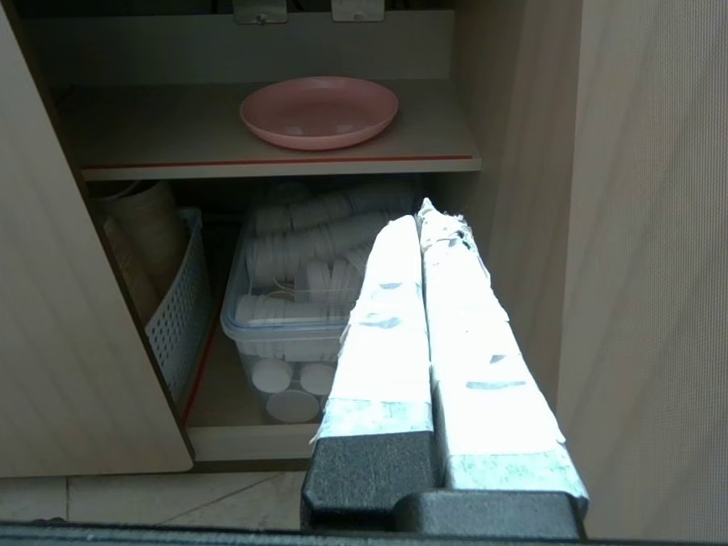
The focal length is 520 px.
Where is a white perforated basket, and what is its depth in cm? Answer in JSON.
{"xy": [182, 319], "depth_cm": 83.0}
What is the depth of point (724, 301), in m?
0.236
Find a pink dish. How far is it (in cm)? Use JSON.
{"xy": [307, 112], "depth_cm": 69.8}
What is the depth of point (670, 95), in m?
0.256
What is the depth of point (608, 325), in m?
0.339
